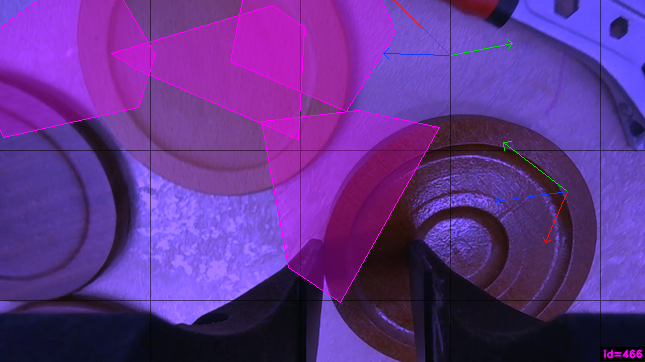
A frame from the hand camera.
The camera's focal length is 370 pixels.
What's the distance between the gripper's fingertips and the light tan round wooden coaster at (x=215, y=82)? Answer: 8.1 centimetres
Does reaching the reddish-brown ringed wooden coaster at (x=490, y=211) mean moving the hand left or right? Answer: Right
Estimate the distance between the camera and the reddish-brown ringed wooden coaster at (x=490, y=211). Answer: 14.5 centimetres
